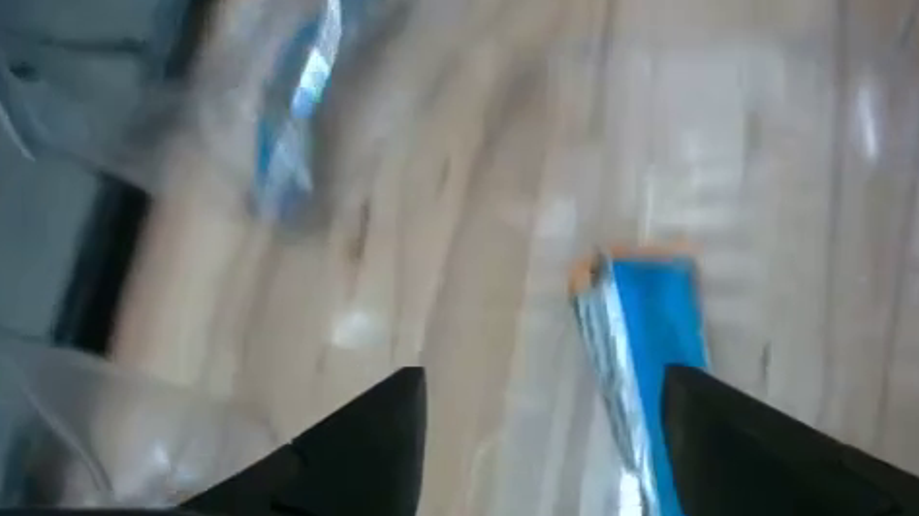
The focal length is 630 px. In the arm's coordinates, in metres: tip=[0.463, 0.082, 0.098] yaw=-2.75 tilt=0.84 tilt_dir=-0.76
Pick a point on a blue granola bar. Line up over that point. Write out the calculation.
Blue granola bar: at (646, 383)
Spot straight below the gripper: (655, 461)
Gap right in the picture ≈ 0.001 m
Gap up in the picture ≈ 0.022 m
Picture right, in the arm's axes = (cos(yaw), sin(yaw)) = (cos(-2.75), sin(-2.75)) = (-0.924, -0.382)
Picture up, in the arm's axes = (-sin(yaw), cos(yaw)) = (0.382, -0.924)
Move = gap right * picture right + gap up * picture up = 0.001 * (-0.924, -0.382) + 0.022 * (0.382, -0.924) = (0.007, -0.021) m
Target = tip + move = (0.463, 0.082) + (0.007, -0.021) = (0.470, 0.061) m
Length of the move = sqrt(0.007^2 + (-0.021)^2) = 0.022 m
Already lined up (within 0.02 m)? 0.022 >= 0.02, so no
